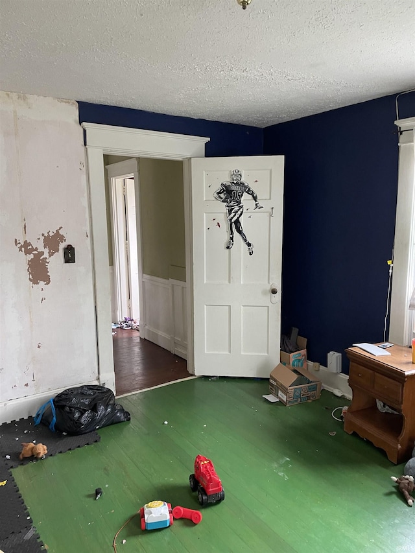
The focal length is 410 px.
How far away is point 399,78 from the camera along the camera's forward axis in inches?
106

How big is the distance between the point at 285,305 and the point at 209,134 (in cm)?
191

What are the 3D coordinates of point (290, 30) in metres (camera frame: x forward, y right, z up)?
(1.97, 0.40, 1.19)

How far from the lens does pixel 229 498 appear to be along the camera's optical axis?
7.56 ft

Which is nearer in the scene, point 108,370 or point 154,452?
point 154,452

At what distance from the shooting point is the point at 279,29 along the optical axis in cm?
195

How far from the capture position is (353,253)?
11.4ft

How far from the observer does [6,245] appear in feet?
9.95

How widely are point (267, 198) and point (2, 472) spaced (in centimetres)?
294

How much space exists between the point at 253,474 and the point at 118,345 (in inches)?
118

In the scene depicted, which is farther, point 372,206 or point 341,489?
point 372,206

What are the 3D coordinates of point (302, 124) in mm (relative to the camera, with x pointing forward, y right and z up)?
(3881, 908, 1451)

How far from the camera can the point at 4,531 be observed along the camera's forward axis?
6.78 ft

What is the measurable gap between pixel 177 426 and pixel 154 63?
2.50 m

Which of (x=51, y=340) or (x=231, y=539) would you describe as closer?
(x=231, y=539)

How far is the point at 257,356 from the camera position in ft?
12.9

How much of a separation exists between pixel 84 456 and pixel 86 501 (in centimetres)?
46

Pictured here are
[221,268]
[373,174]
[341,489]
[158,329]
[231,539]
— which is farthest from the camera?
[158,329]

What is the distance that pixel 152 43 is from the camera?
2086 mm

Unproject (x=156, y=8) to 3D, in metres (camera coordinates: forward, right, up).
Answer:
(1.73, -0.22, 1.14)

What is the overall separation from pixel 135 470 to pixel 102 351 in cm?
121

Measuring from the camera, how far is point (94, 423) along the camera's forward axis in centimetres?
303

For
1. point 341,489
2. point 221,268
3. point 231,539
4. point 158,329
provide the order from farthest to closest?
point 158,329 > point 221,268 > point 341,489 > point 231,539
